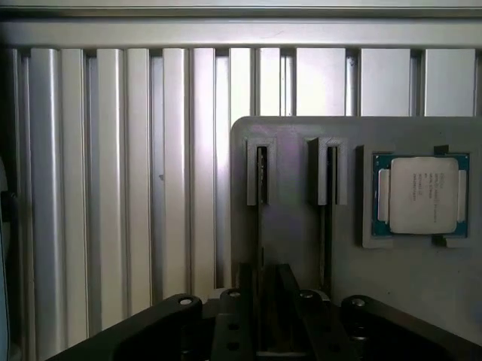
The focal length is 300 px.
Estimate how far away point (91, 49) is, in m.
0.180
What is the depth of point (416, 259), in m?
0.175
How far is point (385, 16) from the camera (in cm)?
18.1
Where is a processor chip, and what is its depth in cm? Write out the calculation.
Location: (424, 182)
Endpoints: (422, 234), (425, 156)
Size in pixels = sqrt((425 - 422)^2 + (234 - 156)^2) = 78 px
Real size ≈ 4.2 cm
Depth = focal length * real size / size in pixels = 300 * 4.2 / 78 = 16.2 cm
